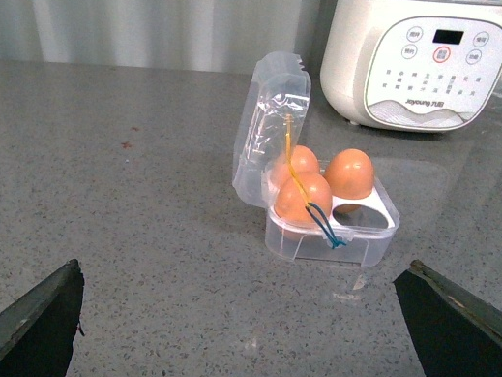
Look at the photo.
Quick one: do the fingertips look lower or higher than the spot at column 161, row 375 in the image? Higher.
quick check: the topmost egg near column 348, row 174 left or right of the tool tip Right.
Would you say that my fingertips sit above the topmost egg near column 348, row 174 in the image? No.
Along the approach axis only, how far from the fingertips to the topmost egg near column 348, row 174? 19.7 centimeters.
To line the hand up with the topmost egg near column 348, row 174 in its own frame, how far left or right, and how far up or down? 10.6 centimeters right / 7.2 centimeters down.
